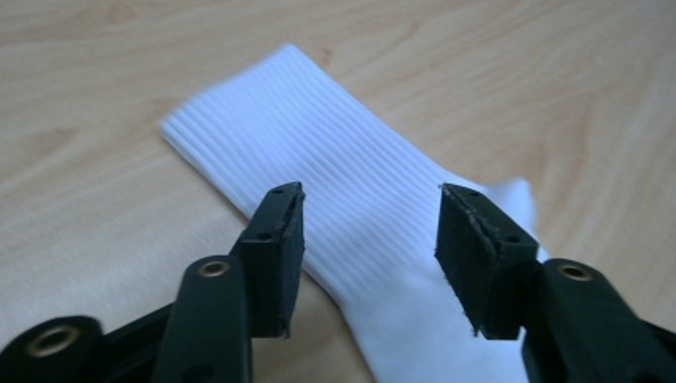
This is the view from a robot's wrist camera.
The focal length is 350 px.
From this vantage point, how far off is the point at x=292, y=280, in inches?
Approximately 3 inches.

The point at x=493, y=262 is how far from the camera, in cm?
Maybe 7 centimeters.

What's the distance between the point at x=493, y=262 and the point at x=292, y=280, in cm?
5 centimeters or so.

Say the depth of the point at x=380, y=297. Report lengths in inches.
Its depth is about 5 inches.

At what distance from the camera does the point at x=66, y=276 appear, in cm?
Depth: 10 centimeters.

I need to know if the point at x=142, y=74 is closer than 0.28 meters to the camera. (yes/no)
yes

